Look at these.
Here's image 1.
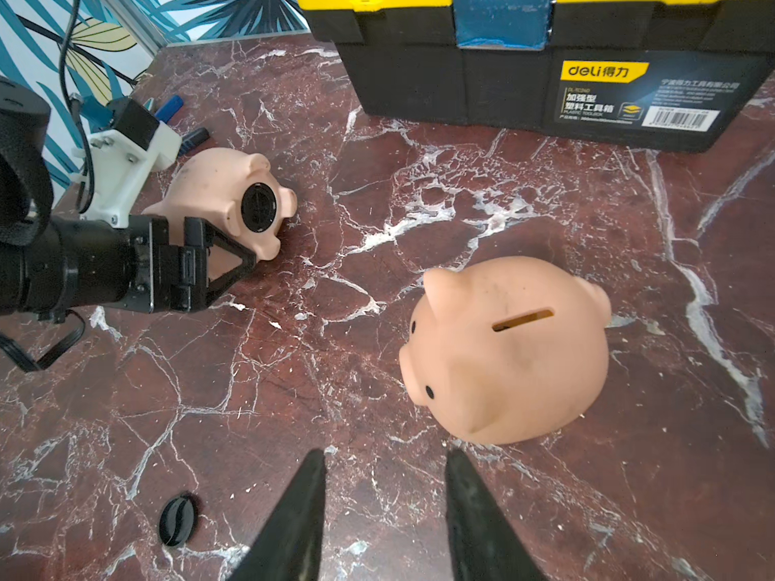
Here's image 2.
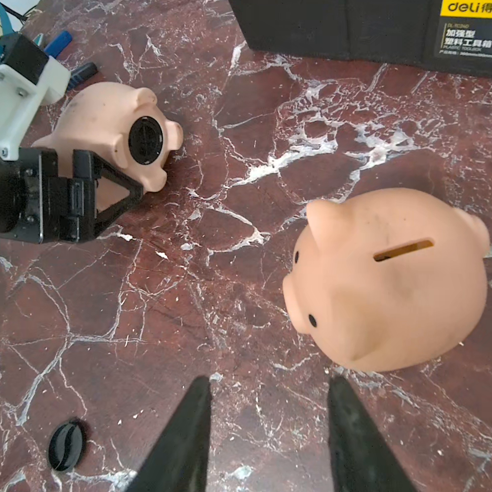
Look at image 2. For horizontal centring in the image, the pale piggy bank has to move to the left.
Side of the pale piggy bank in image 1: right.
